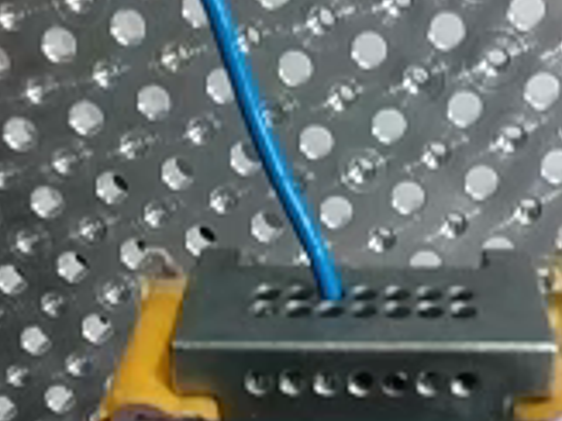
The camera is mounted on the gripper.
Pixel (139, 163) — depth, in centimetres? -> About 28.7 cm.
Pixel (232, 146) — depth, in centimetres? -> About 27.9 cm.
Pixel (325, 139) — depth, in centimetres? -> About 27.2 cm.
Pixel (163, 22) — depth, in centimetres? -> About 27.2 cm.
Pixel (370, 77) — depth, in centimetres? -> About 26.4 cm.
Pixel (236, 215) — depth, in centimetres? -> About 28.6 cm.
